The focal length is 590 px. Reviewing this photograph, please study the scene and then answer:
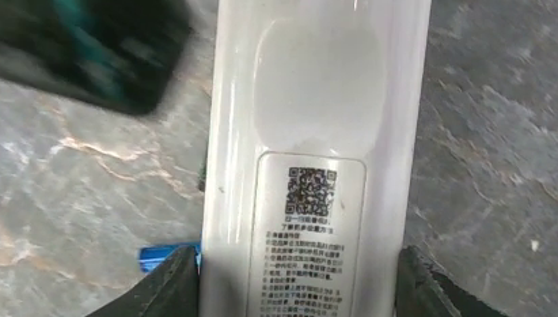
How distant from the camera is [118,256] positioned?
24.3 centimetres

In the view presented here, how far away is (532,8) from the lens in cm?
21.0

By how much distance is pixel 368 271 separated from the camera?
131mm

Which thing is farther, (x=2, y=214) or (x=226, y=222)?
(x=2, y=214)

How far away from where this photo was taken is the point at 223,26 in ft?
0.432

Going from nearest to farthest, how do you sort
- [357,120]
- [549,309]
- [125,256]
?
[357,120] → [549,309] → [125,256]

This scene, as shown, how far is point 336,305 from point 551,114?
0.127 metres

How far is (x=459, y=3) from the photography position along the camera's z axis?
0.215 m

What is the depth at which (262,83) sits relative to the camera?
0.130 metres

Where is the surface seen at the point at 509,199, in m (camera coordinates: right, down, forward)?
(0.086, 0.015, 0.215)

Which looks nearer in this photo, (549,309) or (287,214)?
(287,214)

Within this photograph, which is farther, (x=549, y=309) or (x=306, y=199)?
(x=549, y=309)

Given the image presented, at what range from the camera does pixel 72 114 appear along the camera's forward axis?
0.800ft

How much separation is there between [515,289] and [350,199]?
0.393 feet

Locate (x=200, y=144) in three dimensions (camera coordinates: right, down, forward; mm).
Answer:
(-31, -5, 235)

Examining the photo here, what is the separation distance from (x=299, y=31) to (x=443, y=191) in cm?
11.4

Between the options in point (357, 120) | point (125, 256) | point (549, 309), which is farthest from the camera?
point (125, 256)

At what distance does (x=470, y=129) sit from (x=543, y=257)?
55 millimetres

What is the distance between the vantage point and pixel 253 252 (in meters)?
0.132

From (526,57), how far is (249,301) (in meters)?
0.143

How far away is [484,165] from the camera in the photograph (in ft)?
0.708

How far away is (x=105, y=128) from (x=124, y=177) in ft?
0.069

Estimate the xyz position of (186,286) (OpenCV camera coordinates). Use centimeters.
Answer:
(-1.8, 2.6, 11.7)
